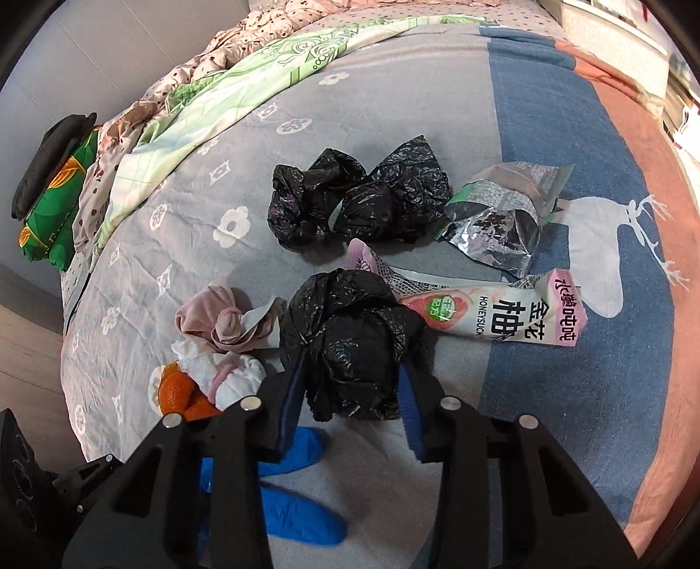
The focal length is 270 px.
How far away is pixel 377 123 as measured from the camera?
0.738 feet

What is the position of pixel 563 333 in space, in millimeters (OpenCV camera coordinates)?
(90, 21, 87)

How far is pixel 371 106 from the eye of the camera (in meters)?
0.244

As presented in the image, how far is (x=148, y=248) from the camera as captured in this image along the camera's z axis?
28.6 centimetres

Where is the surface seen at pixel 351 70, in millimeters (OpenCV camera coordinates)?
(0, -322, 310)

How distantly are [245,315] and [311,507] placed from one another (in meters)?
0.125

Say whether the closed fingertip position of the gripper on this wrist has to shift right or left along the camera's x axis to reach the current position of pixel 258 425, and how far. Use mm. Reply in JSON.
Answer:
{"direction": "left", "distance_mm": 29}

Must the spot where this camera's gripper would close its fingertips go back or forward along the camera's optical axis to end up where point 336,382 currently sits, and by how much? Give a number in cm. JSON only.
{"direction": "back", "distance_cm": 2.8}

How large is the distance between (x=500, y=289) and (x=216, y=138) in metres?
0.446

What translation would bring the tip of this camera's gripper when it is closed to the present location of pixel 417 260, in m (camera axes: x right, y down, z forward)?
(0.038, -0.051, 0.027)

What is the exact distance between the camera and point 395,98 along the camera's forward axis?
23.7cm

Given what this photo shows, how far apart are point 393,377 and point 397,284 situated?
0.175ft

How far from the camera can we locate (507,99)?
0.181 m

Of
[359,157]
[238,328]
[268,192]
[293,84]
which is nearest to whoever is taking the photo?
[238,328]

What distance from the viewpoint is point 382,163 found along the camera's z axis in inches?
6.85

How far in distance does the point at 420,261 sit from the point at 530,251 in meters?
0.066

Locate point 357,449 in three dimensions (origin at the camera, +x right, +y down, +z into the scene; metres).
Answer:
(0.003, 0.084, 0.119)

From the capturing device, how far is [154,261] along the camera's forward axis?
0.268m

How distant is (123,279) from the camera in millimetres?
279

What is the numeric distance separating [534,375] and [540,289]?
43 mm

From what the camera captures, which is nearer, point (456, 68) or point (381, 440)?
point (381, 440)

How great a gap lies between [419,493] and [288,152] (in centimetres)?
30.0

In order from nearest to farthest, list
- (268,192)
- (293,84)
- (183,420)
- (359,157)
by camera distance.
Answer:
(183,420), (359,157), (268,192), (293,84)

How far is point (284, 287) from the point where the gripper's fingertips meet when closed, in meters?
0.081

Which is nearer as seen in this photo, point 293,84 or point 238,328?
point 238,328

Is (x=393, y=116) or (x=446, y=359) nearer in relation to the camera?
(x=446, y=359)

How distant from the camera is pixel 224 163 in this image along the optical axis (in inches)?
11.75
